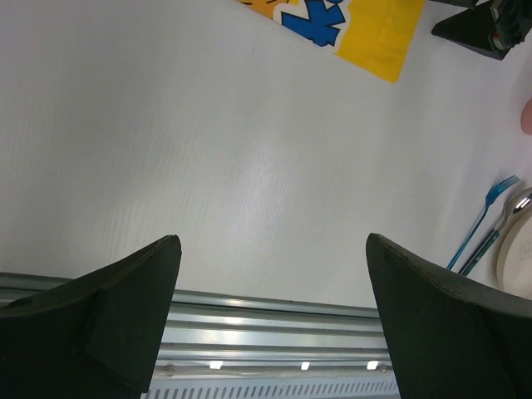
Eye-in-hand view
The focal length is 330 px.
Prompt: How far the fingers are from the yellow cloth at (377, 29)?
Response: 13.5 in

